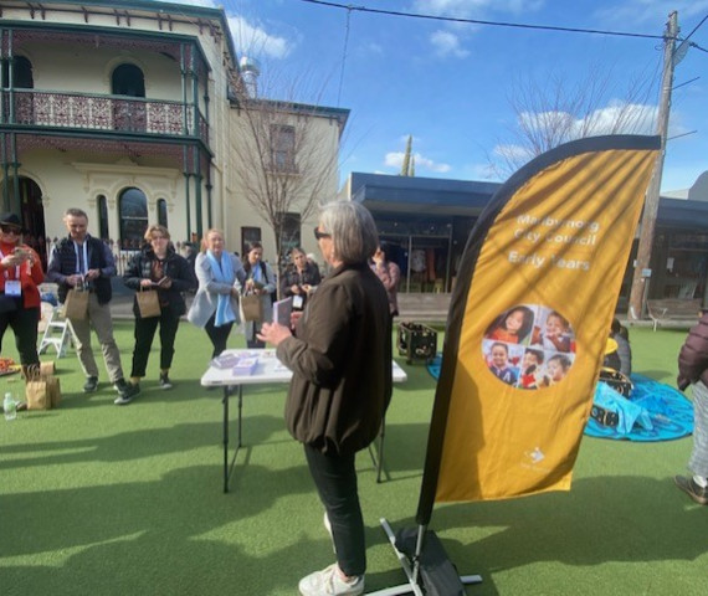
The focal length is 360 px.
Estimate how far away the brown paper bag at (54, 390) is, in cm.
364.2
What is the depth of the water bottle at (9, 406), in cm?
338.3
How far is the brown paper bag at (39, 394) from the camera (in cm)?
355.1
